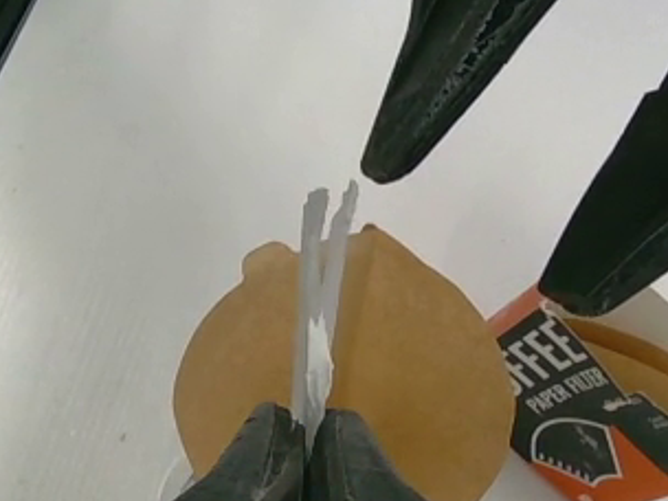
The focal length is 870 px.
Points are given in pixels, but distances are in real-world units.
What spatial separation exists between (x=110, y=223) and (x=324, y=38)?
212 millimetres

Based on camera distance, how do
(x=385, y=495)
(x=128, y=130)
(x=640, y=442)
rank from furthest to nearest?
(x=128, y=130) → (x=640, y=442) → (x=385, y=495)

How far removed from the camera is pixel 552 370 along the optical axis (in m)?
0.46

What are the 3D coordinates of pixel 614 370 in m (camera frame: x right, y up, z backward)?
(0.154, -0.066, -0.474)

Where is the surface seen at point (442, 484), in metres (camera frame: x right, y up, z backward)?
(0.035, -0.076, -0.276)

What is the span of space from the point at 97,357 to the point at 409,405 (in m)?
0.24

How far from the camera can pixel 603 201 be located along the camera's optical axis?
159 mm

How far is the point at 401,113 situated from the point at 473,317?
0.522 feet

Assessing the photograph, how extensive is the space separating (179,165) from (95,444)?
18.3cm

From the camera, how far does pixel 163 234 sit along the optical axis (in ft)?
1.72

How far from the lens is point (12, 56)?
1.783ft

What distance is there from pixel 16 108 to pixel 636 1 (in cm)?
51.0

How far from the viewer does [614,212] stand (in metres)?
0.15

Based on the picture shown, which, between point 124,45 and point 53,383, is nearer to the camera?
point 53,383

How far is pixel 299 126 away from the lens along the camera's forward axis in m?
0.59

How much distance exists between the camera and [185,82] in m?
0.57

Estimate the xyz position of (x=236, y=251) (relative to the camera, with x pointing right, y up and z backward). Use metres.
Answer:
(-0.060, -0.001, -0.535)

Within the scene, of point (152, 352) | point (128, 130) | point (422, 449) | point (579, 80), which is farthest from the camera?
point (579, 80)

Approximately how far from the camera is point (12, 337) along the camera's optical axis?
472 millimetres

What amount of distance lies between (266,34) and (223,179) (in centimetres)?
12.2

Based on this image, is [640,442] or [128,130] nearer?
[640,442]

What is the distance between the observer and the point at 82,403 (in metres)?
0.47
